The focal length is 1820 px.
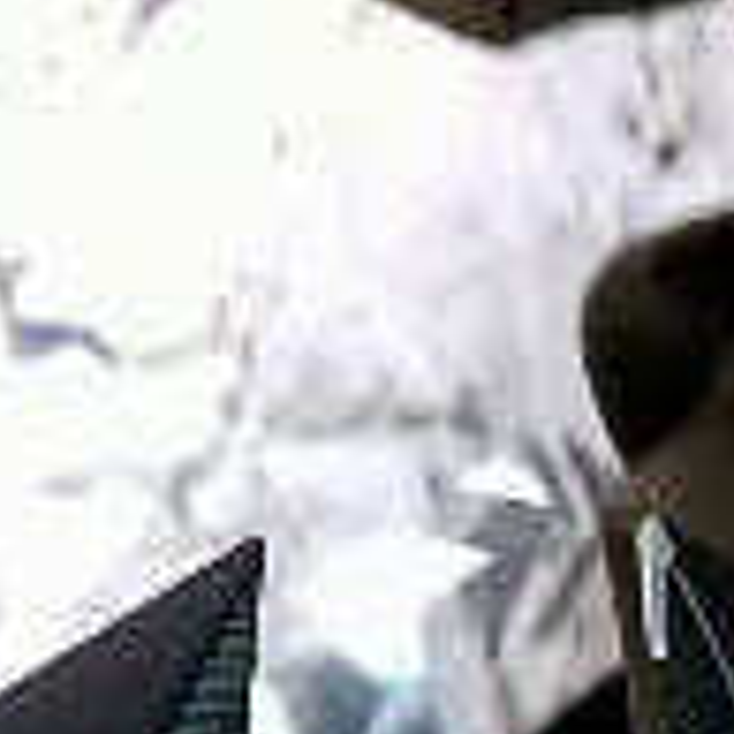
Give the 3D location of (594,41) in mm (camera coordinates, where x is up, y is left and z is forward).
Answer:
(64, -45, 356)

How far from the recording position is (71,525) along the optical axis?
0.34 metres

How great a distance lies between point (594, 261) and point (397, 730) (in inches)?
4.21

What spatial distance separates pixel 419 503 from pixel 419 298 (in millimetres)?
42

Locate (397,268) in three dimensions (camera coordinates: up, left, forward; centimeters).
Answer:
(2.0, -0.6, 36.3)

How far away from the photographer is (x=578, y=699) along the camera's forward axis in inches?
16.06

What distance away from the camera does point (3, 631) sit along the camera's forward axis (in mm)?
340

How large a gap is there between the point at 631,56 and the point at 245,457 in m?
0.11

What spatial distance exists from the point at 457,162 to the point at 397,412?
52mm

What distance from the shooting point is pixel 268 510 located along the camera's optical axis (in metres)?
0.36

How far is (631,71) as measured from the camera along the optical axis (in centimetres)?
36.4

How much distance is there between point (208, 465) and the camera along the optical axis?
0.35 m

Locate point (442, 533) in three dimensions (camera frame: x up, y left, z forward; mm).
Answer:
(-34, -16, 375)

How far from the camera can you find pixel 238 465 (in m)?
0.35

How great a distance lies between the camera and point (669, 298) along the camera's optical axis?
0.39 meters

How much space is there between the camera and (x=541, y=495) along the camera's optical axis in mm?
384

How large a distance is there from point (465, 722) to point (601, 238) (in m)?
0.11

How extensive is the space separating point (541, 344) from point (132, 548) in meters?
0.10
